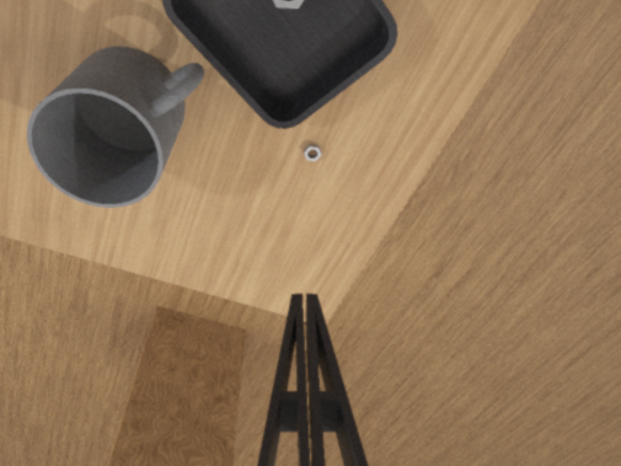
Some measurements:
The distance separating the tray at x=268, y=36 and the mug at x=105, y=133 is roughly 16 centimetres.
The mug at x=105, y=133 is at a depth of 39 centimetres.
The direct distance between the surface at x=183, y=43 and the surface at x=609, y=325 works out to 186 centimetres.
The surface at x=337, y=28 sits 35 centimetres from the camera.
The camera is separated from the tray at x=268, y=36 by 35 centimetres.
